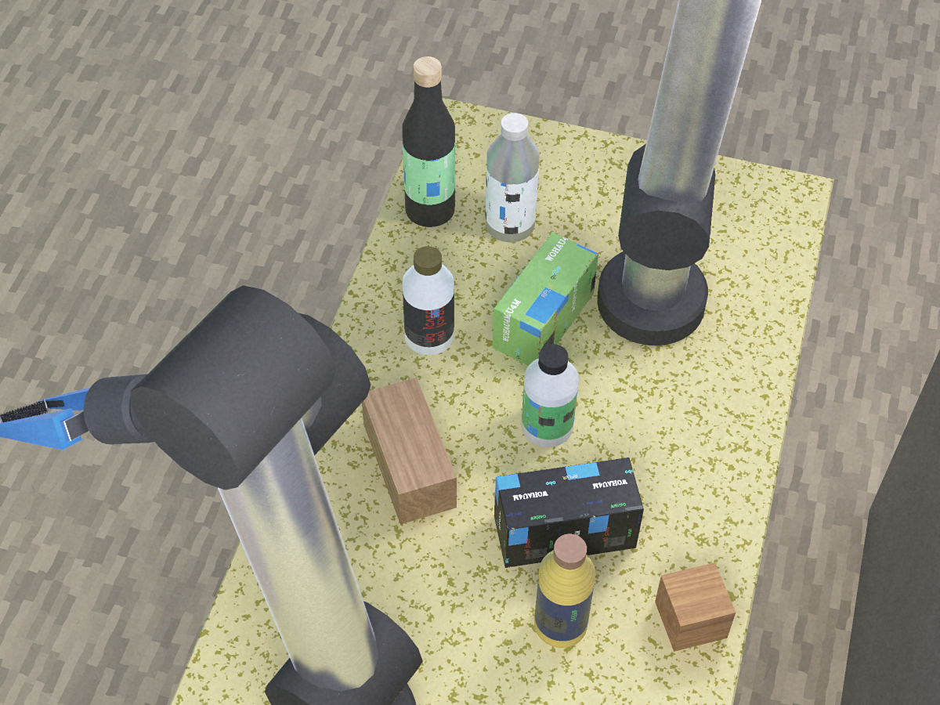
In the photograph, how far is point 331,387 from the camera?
1175 millimetres

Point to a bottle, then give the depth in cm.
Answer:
(549,397), 155.6 cm

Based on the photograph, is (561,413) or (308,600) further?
(561,413)

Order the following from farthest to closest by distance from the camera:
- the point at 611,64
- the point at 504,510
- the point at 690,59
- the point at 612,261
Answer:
the point at 611,64, the point at 612,261, the point at 504,510, the point at 690,59

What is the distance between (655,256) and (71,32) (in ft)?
6.094

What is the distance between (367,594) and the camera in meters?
1.524

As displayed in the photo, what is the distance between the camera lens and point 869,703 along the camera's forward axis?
1961 mm

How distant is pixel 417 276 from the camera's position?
1614 mm

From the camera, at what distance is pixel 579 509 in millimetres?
1492

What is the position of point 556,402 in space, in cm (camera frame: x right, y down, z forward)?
(8.9, 5.1, 156.1)

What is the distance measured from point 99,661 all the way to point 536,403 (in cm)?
101.6

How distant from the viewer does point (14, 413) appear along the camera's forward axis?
4.553 feet

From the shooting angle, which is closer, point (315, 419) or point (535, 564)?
point (315, 419)

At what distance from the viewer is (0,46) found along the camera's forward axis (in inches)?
119.68

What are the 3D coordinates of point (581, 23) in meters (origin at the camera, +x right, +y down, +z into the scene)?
(0.228, -0.672, 3.095)

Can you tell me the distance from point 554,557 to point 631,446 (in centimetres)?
27.5

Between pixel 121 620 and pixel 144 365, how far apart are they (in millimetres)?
475

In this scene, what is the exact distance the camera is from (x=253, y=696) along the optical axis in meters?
1.459
